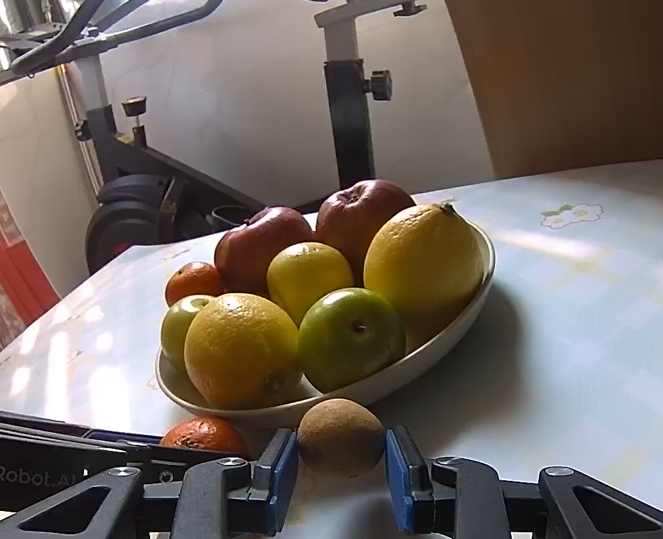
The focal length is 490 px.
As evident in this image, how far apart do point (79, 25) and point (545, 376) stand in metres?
0.821

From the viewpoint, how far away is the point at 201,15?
1029 millimetres

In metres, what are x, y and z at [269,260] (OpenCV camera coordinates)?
(-0.037, -0.006, 0.298)

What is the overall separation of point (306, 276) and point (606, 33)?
34.5cm

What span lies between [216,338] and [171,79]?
1.224 m

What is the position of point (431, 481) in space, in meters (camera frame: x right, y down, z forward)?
(0.021, 0.045, 0.098)

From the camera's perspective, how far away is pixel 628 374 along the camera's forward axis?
0.557ft

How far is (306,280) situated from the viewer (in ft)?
0.861

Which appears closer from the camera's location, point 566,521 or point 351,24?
point 566,521

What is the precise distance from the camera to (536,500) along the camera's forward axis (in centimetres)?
8.1

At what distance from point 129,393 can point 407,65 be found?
0.938 metres

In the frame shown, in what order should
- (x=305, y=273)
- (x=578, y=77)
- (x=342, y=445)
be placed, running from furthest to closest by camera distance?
(x=578, y=77) → (x=305, y=273) → (x=342, y=445)

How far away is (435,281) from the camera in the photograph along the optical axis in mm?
206

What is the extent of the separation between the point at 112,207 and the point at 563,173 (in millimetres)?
1000

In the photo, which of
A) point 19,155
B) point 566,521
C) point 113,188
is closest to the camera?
point 566,521

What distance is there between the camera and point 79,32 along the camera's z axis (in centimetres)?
68.0

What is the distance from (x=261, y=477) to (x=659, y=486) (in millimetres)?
123

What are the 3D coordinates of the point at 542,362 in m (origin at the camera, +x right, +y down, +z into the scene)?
(0.090, 0.038, 0.197)

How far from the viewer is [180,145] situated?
1320mm

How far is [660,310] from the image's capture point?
0.634ft

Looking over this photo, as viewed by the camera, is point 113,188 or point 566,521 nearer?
point 566,521

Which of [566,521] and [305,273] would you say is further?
[305,273]

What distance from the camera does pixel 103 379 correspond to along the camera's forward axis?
339mm
